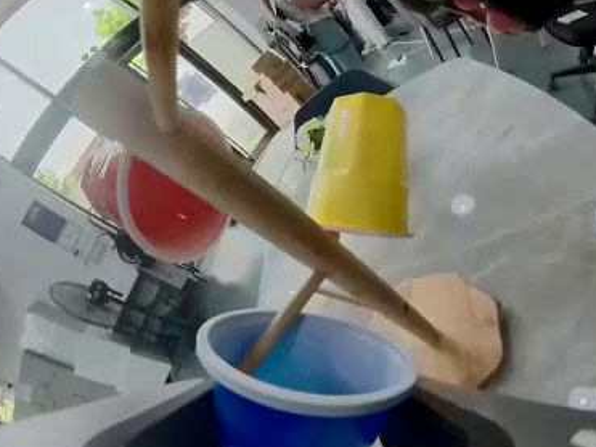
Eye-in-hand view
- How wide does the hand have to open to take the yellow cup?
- approximately 0.048 m
